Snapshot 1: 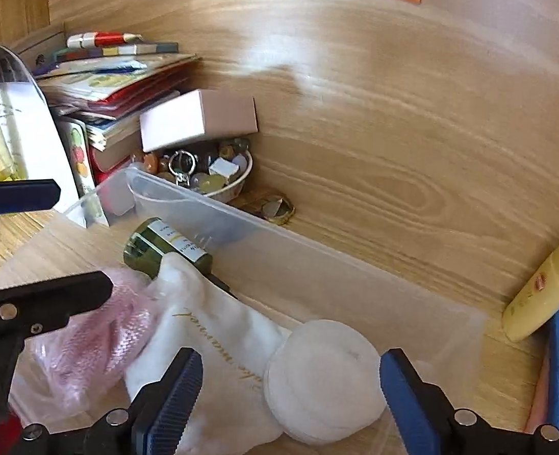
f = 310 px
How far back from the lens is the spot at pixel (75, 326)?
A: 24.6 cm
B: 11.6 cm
B
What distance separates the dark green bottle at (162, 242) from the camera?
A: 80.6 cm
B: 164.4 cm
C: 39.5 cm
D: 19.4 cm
D
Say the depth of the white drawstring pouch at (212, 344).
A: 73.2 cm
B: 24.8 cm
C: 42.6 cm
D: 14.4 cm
D
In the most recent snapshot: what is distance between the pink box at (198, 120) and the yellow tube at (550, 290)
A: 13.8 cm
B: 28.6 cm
B
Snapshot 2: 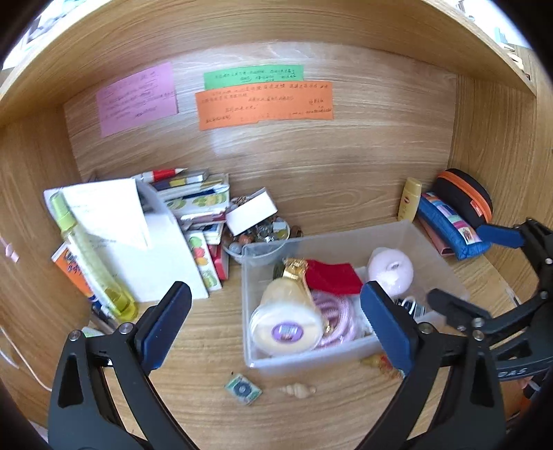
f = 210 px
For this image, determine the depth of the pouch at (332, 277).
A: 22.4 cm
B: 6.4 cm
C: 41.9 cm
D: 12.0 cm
A
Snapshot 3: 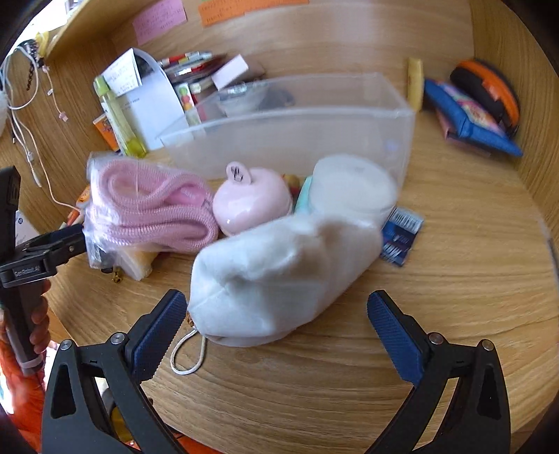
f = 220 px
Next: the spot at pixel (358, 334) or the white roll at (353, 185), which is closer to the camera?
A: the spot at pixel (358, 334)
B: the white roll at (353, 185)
A
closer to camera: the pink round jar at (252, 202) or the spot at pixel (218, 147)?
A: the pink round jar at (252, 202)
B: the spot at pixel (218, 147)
A
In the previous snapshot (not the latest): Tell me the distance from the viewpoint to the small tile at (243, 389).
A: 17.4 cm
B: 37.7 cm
A
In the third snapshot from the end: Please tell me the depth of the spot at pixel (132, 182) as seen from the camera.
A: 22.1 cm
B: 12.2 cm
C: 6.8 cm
A
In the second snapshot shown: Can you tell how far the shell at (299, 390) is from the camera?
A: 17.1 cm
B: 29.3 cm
A
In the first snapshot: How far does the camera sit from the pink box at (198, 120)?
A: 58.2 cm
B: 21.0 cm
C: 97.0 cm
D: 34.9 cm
B
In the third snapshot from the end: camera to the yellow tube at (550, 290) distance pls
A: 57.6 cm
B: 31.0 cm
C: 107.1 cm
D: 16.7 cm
D
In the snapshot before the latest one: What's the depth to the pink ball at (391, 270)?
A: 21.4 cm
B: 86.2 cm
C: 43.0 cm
A
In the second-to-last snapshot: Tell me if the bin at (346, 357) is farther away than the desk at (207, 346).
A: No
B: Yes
A
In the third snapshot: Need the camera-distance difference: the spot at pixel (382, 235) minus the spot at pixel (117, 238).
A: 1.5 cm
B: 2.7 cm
B
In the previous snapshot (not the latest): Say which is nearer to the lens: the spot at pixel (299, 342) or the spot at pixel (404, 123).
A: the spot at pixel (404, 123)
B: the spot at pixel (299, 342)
B
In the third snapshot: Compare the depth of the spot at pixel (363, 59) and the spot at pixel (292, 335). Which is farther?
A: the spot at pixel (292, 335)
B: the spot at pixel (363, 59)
B
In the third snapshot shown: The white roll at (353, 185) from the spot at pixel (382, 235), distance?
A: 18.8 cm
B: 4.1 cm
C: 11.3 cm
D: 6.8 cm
B
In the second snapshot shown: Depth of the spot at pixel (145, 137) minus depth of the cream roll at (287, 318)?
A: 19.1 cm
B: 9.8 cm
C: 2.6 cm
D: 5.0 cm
B
